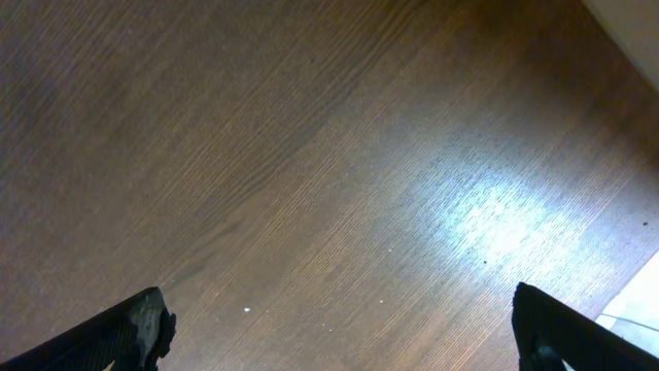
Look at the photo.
Prompt: How far are point column 30, row 296 and point column 602, row 98 from each other in metres?
Response: It comes to 0.577 metres.

Prompt: Need to know the nearer one: point column 230, row 86 or point column 507, row 197.
Response: The nearer one is point column 230, row 86.

Prompt: What distance separates point column 142, row 178 from the camera in metres?
Response: It's 0.293 metres away.

Prompt: Give the depth of point column 546, row 112 relative to the camera. [metres]
Response: The depth is 0.329 metres.

Prompt: Would you say point column 186, row 345 sits under 0.2 metres away from the camera?
Response: no

Prompt: Looking at this photo, what's the depth of point column 602, row 98 in metres?
Response: I'd estimate 0.334 metres.

